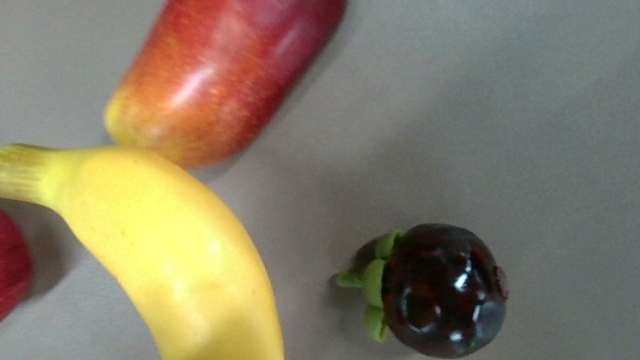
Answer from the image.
1. Of the two ends of the x-interval covering the banana at [180, 253] and the dark round fruit at [444, 286], which, left or right, is set by the banana at [180, 253]?
A) left
B) right
A
2. Suppose the picture is spun 180°: on which side of the dark round fruit at [444, 286] does the banana at [180, 253] land, right or left?
A) left
B) right
B
3. Suppose someone insists the banana at [180, 253] is not closer to the camera than the dark round fruit at [444, 286]. Are they wrong or right?
A) right
B) wrong
B
